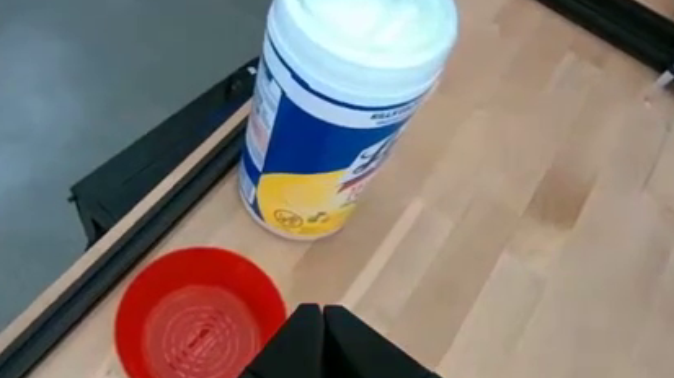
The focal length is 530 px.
### what is distance of the black frame rail located at <147, 241> to the camera
Roughly 15.9 inches from the viewpoint.

### In the actual world, the black frame rail located at <147, 241> is how far from the spot at pixel <247, 65>?
Somewhere around 26.4 inches.

### Work out which of the spot at pixel <247, 65> and the spot at pixel <64, 2> is closer to the camera.
The spot at pixel <247, 65>, it seems.

### Is the spot at pixel <532, 310> set back farther from the camera than the spot at pixel <75, 294>?
yes

### How much distance separates the camera from the spot at pixel <384, 153>?
The camera is 14.6 inches from the spot at pixel <384, 153>.

### How far off is the spot at pixel <301, 197> from whoever took this picture?
15.5 inches from the camera.

